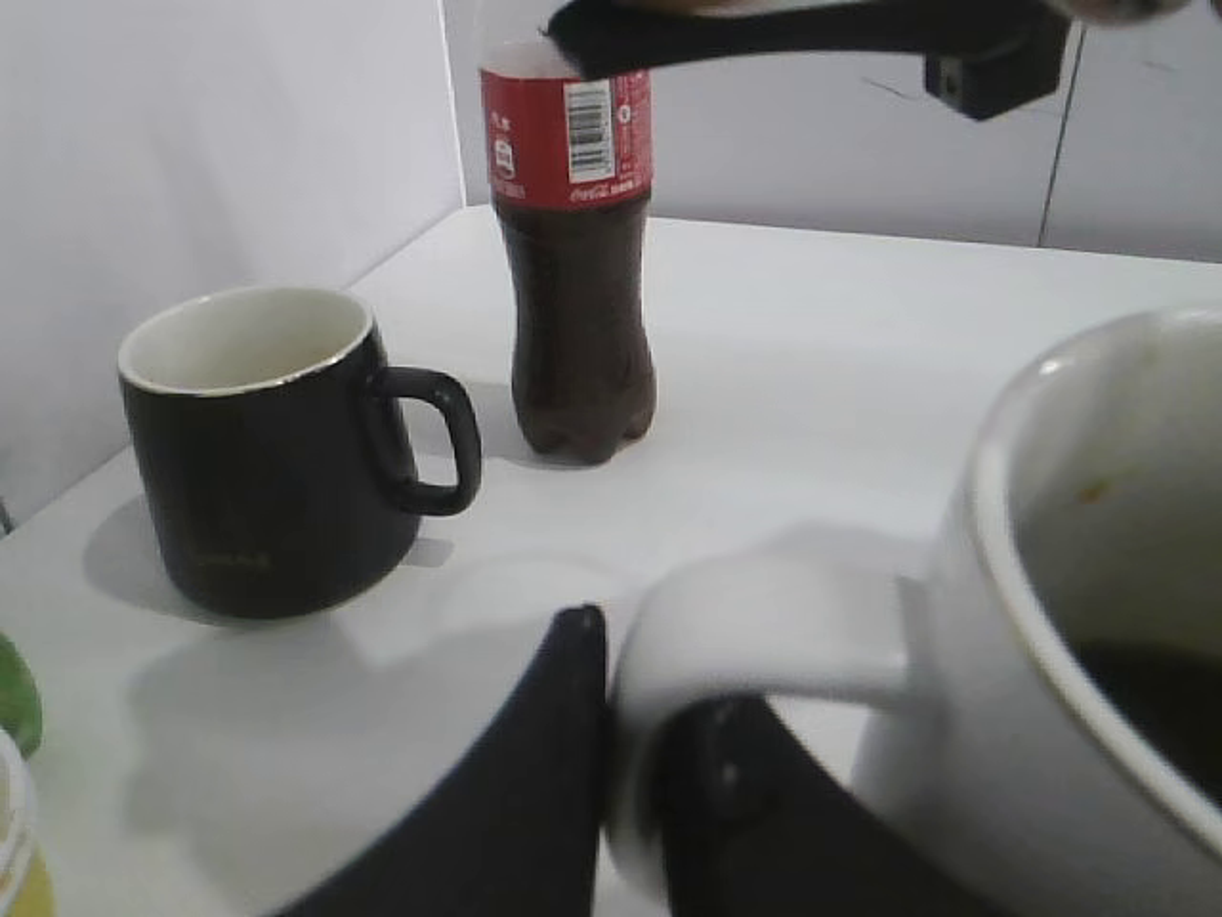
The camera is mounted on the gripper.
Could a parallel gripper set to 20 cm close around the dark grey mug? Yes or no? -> yes
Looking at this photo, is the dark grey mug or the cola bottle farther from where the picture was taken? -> the cola bottle
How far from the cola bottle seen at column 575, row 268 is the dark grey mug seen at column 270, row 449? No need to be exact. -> About 13 cm, straight-line.
